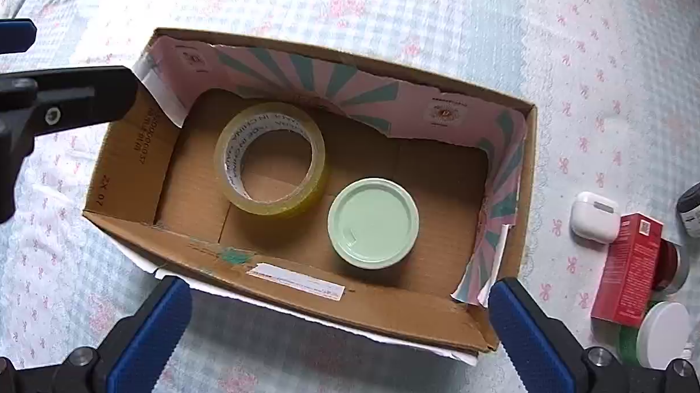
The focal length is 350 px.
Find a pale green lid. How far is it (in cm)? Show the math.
Position in the image: (373, 219)
Edge pixels: (328, 223), (418, 223)
Apparent size = 418 - 328 = 90 px
Physical size ≈ 6.9 cm
Distance from the camera = focal length * physical size / apparent size = 350 * 6.9 / 90 = 26.8 cm
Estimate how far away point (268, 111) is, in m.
0.293
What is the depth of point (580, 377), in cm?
5.9
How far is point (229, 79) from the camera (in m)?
0.305
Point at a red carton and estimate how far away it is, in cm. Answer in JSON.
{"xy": [625, 284], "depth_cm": 22.8}
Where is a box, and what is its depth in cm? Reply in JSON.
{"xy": [157, 195], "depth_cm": 31.1}
